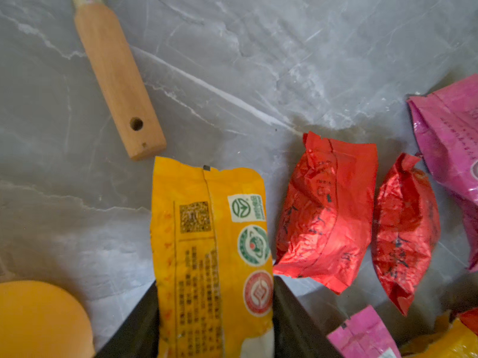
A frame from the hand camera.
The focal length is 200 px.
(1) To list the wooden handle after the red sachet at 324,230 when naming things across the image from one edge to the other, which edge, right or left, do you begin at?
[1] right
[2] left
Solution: [1] right
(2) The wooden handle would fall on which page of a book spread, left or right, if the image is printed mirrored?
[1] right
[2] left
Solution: [1] right
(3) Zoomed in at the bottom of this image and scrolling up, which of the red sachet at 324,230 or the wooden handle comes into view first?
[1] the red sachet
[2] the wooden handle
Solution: [1] the red sachet
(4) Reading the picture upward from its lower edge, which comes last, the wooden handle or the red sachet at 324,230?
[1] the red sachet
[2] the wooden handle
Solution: [2] the wooden handle
